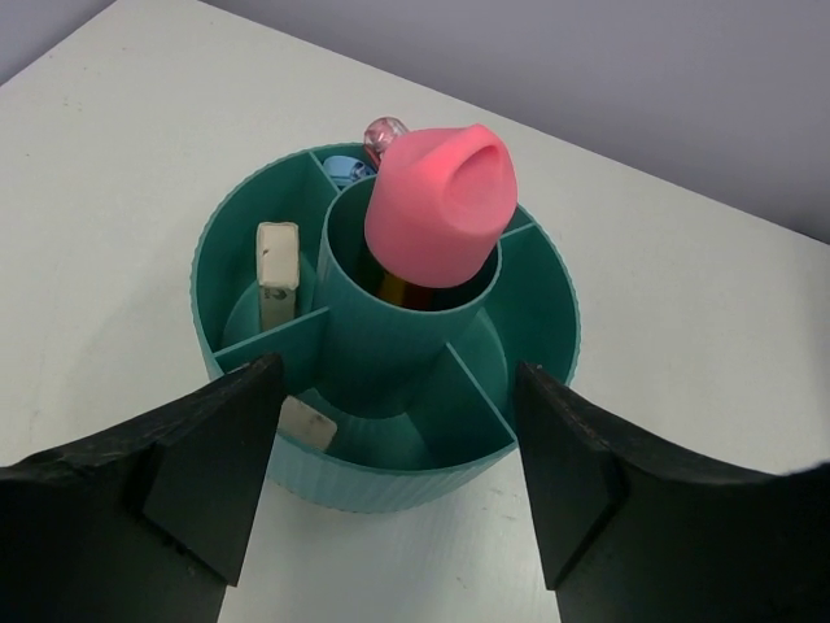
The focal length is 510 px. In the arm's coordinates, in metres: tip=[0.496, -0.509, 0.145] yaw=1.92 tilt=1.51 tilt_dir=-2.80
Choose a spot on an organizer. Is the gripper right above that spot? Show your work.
Organizer: pixel (413, 386)
Where the gripper would land: (351, 488)
Gap right in the image ≈ 0.016 m
Gap up in the image ≈ 0.025 m
Image right, in the arm's axes = (cos(yaw), sin(yaw)) = (cos(1.92), sin(1.92)) = (-0.342, 0.940)
Image up, in the arm's axes = (-sin(yaw), cos(yaw)) = (-0.940, -0.342)
Move = gap right × image right + gap up × image up = 0.016 × (-0.342, 0.940) + 0.025 × (-0.940, -0.342) = (-0.029, 0.006) m
New position = tip + move = (0.496, -0.509) + (-0.029, 0.006) = (0.467, -0.503) m
Distance to move = √((-0.029)² + 0.006²) = 0.030 m
Lined up (within 0.02 m)? 0.030 ≥ 0.02, so no
